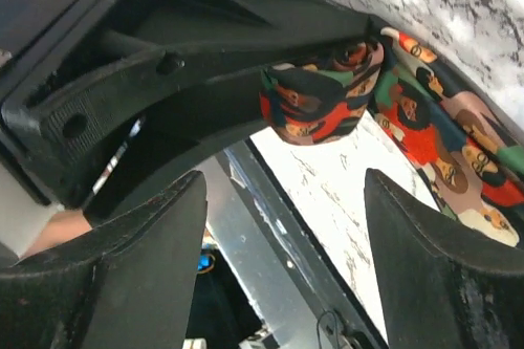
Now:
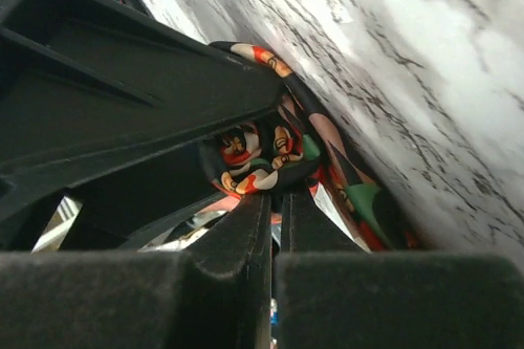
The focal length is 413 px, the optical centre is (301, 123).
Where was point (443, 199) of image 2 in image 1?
out of view
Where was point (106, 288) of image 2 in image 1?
on the gripper
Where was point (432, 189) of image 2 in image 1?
[517, 68]
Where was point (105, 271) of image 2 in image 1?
on the gripper
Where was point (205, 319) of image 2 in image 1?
on the gripper
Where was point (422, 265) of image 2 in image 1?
on the gripper
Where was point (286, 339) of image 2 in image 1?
on the gripper
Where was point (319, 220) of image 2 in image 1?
on the gripper
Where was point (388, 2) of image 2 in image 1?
out of view
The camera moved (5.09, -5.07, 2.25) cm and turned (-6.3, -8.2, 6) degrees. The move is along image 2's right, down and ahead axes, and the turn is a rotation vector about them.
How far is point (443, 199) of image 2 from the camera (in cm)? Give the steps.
Same point in image 1: out of view, so can't triangulate
Depth by eye ≈ 8.6 cm
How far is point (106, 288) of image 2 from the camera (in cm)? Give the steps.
Same point in image 1: it moves with the camera, so can't triangulate
Depth by eye ≈ 3.2 cm
